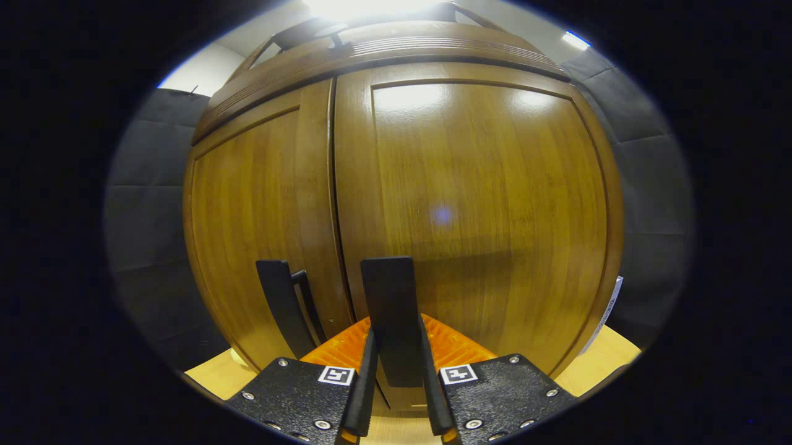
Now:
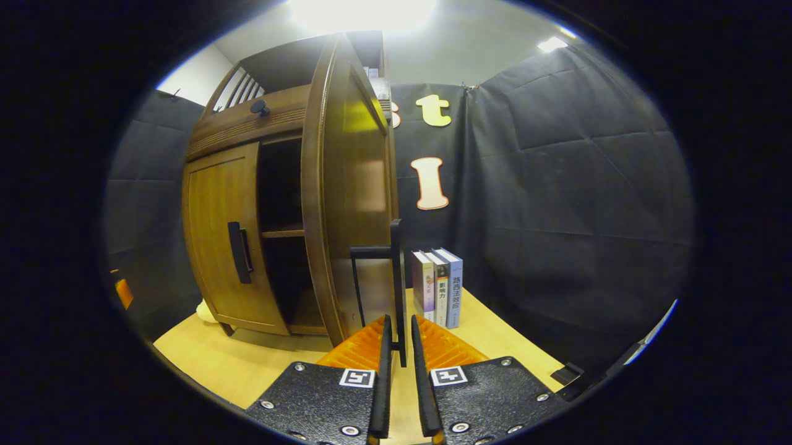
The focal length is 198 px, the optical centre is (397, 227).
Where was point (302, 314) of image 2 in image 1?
hidden
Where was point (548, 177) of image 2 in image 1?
[650, 174]
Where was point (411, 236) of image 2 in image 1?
hidden
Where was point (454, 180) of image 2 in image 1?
hidden
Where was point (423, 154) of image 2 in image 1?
hidden
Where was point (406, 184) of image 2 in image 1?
hidden
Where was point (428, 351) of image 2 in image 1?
on the gripper
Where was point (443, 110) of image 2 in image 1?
hidden
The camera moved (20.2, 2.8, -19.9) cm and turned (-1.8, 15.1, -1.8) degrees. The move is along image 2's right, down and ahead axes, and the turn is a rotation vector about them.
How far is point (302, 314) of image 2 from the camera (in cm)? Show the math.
Match in image 1: hidden, so can't triangulate
Estimated depth: about 48.0 cm
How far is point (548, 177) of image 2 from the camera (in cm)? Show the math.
Match in image 1: (650, 174)
Lens distortion: too large to triangulate
Estimated depth: about 54.3 cm
